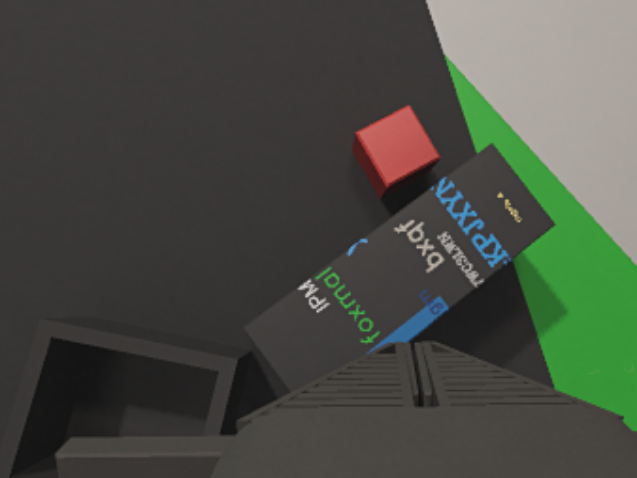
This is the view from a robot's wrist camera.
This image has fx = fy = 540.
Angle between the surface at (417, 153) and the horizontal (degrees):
1
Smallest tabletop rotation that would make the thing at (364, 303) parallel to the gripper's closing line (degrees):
37
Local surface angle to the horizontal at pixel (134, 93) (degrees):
0
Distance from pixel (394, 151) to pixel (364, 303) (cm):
8.8
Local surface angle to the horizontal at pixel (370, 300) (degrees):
0
